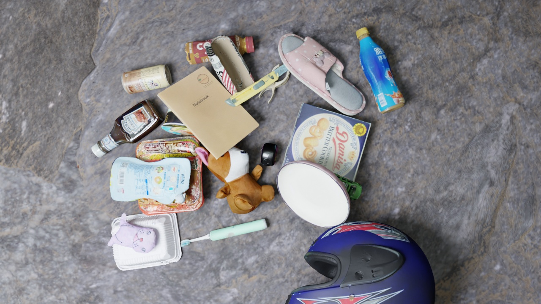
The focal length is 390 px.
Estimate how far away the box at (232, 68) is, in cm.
96.8
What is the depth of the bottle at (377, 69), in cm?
96.6
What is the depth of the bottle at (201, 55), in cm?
100.2
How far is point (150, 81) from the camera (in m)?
0.980
